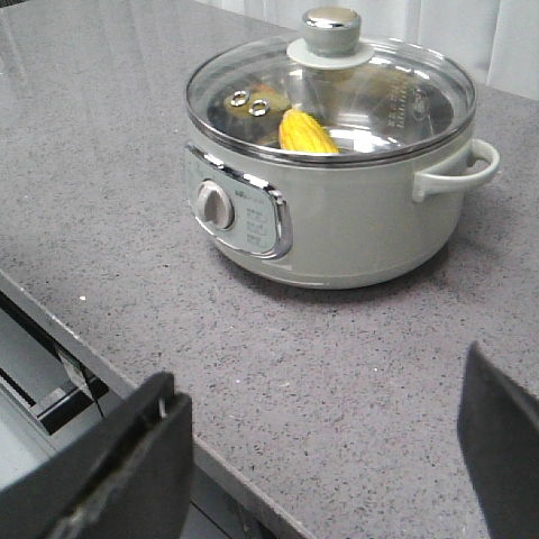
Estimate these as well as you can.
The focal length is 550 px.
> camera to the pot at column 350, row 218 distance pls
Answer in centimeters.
about 39.9 centimeters
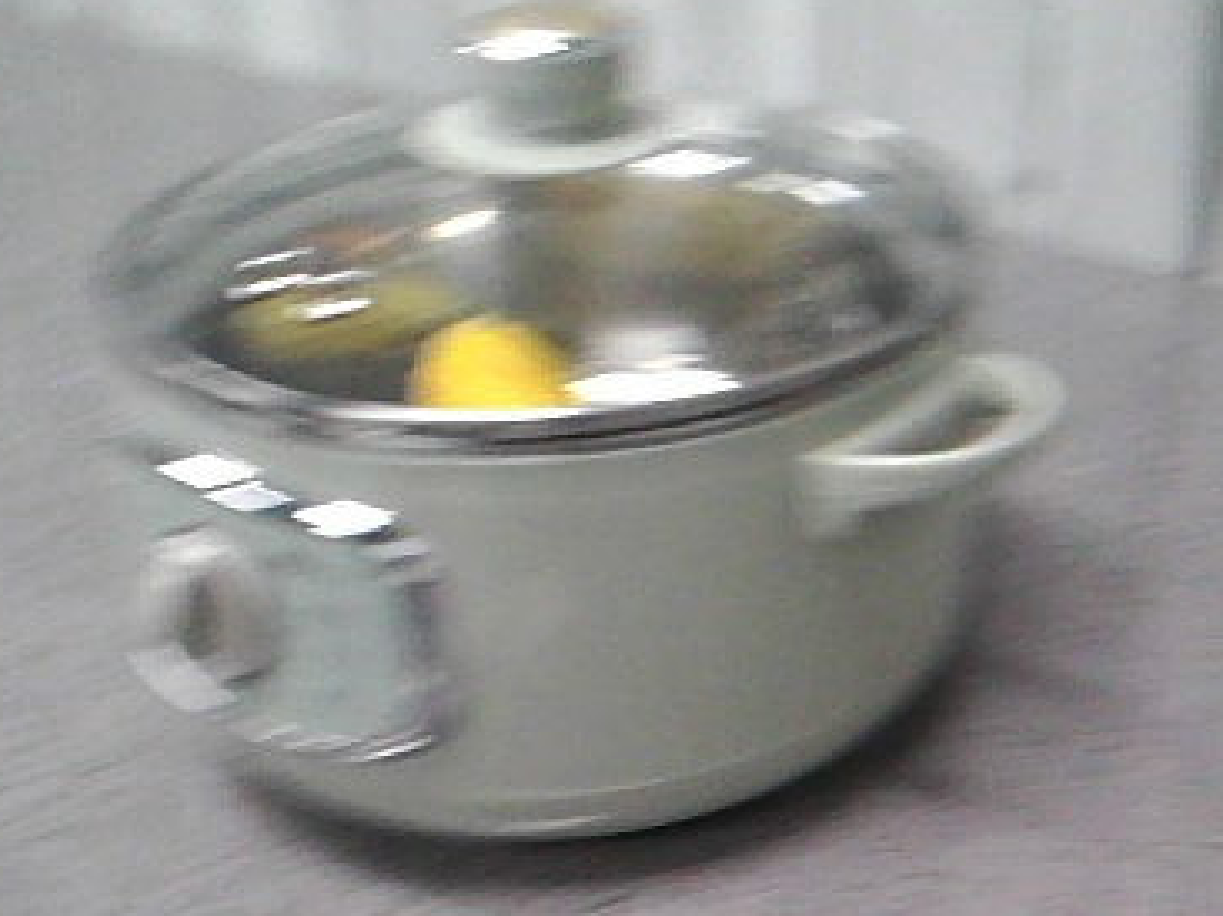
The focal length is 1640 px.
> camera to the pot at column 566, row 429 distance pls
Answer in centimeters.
about 37.3 centimeters
